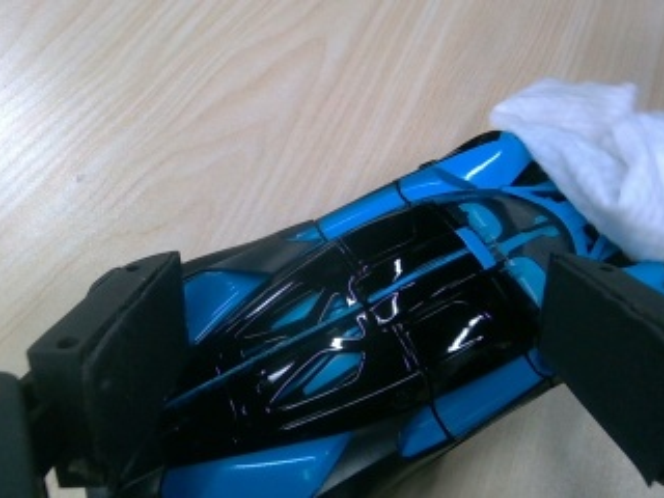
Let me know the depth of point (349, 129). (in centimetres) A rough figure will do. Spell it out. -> seventeen centimetres
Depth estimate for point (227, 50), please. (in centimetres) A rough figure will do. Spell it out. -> nineteen centimetres
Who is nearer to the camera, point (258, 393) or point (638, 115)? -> point (258, 393)
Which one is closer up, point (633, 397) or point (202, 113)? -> point (633, 397)
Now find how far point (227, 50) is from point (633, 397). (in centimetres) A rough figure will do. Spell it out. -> eighteen centimetres
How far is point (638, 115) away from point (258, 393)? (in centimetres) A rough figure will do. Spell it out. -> twelve centimetres
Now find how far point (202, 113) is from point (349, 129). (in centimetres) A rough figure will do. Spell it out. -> six centimetres
